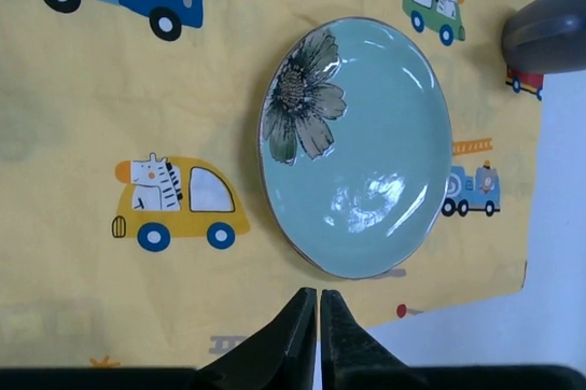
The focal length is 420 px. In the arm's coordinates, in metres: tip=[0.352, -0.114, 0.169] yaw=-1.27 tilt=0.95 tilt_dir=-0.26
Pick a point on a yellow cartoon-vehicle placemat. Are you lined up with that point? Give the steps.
Yellow cartoon-vehicle placemat: at (138, 250)
Spot straight below the gripper: (182, 251)
Error right in the picture ≈ -0.026 m
Error up in the picture ≈ 0.003 m
Picture right, in the arm's axes = (cos(yaw), sin(yaw)) = (cos(-1.27), sin(-1.27)) = (0.296, -0.955)
Picture up, in the arm's axes = (-sin(yaw), cos(yaw)) = (0.955, 0.296)
Move = error right × picture right + error up × picture up = -0.026 × (0.296, -0.955) + 0.003 × (0.955, 0.296) = (-0.005, 0.026) m
Target = tip + move = (0.352, -0.114) + (-0.005, 0.026) = (0.347, -0.088) m
Length of the move = √((-0.005)² + 0.026²) = 0.026 m
Lined up (within 0.02 m)? 0.026 ≥ 0.02, so no
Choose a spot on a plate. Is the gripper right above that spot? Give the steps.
Plate: at (356, 139)
Spot straight below the gripper: (182, 251)
Error right in the picture ≈ 0.139 m
Error up in the picture ≈ 0.080 m
Picture right, in the arm's axes = (cos(yaw), sin(yaw)) = (cos(-1.27), sin(-1.27)) = (0.296, -0.955)
Picture up, in the arm's axes = (-sin(yaw), cos(yaw)) = (0.955, 0.296)
Move = error right × picture right + error up × picture up = 0.139 × (0.296, -0.955) + 0.080 × (0.955, 0.296) = (0.118, -0.109) m
Target = tip + move = (0.352, -0.114) + (0.118, -0.109) = (0.470, -0.223) m
Length of the move = √(0.118² + (-0.109)²) = 0.161 m
Lined up (within 0.02 m)? 0.161 ≥ 0.02, so no
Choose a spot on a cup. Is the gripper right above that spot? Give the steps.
Cup: at (578, 28)
Spot straight below the gripper: (182, 251)
Error right in the picture ≈ 0.327 m
Error up in the picture ≈ 0.182 m
Picture right, in the arm's axes = (cos(yaw), sin(yaw)) = (cos(-1.27), sin(-1.27)) = (0.296, -0.955)
Picture up, in the arm's axes = (-sin(yaw), cos(yaw)) = (0.955, 0.296)
Move = error right × picture right + error up × picture up = 0.327 × (0.296, -0.955) + 0.182 × (0.955, 0.296) = (0.271, -0.258) m
Target = tip + move = (0.352, -0.114) + (0.271, -0.258) = (0.623, -0.372) m
Length of the move = √(0.271² + (-0.258)²) = 0.374 m
Lined up (within 0.02 m)? 0.374 ≥ 0.02, so no
